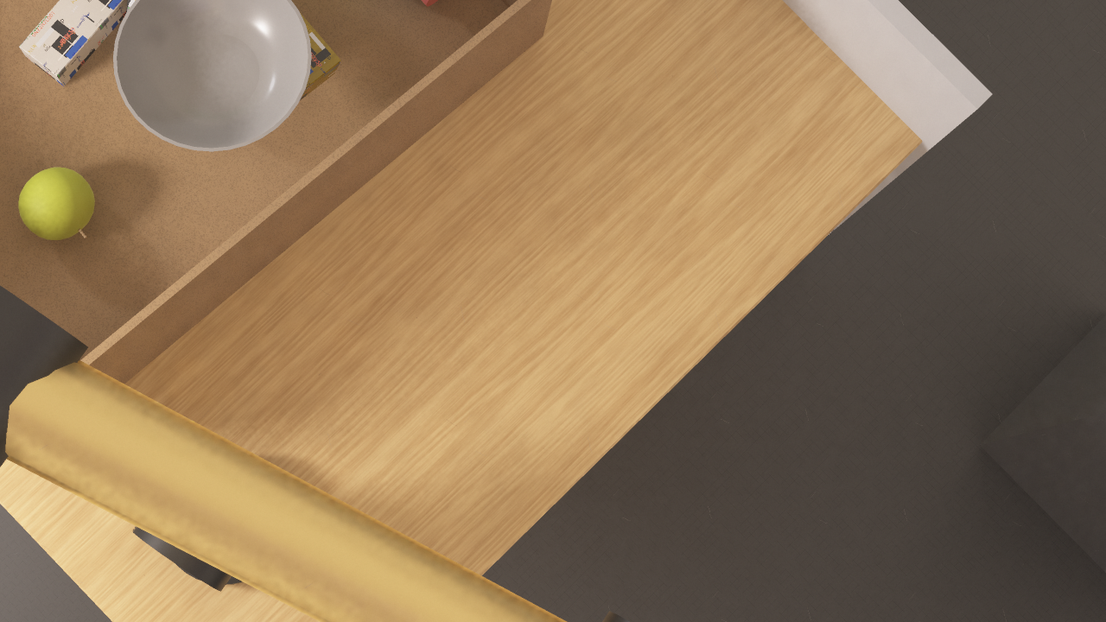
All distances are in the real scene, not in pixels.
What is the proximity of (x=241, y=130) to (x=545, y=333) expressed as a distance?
341mm

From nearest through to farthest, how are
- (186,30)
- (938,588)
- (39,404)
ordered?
(39,404)
(186,30)
(938,588)

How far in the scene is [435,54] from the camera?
1.759 meters

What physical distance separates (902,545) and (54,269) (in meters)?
1.175

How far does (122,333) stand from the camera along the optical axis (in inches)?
60.24

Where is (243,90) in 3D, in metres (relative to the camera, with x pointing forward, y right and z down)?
(1.620, -0.269, -0.192)

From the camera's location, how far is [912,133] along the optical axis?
5.868 feet

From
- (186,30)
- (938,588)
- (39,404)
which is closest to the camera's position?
(39,404)

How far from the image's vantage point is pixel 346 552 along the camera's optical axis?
1063 millimetres

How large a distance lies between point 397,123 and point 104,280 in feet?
1.040

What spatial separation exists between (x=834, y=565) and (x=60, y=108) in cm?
115.4

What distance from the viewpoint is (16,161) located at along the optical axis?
171.2 centimetres

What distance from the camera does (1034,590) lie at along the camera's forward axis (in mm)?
2380

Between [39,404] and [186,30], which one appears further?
[186,30]

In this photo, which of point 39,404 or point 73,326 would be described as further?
point 73,326

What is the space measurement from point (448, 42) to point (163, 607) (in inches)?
23.00

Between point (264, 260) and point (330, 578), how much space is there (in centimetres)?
67.6

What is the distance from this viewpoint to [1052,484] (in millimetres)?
2286

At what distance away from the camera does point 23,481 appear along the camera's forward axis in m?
1.672

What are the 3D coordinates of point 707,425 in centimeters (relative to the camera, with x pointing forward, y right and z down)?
(237.8, 19.7, 14.6)

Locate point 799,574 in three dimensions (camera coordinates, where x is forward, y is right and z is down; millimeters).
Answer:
(2359, 312, 333)

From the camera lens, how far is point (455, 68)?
5.278 ft
